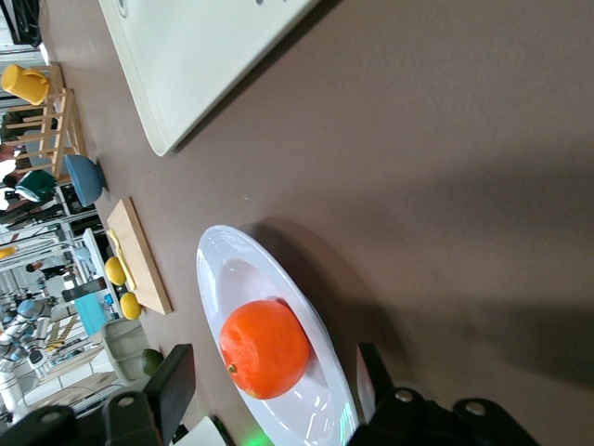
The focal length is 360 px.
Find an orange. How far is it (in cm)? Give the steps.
Location: (263, 339)
Edge pixels: (243, 305), (286, 391)
Apparent size = sqrt((286 - 243)**2 + (391 - 305)**2) = 96 px
Real size ~ 6.9 cm
Depth = focal length * real size / apparent size = 360 * 6.9 / 96 = 25.9 cm
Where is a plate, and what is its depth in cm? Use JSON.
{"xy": [238, 273], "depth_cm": 31.9}
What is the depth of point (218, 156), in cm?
32.1
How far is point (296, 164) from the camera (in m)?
0.233
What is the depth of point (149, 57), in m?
0.368
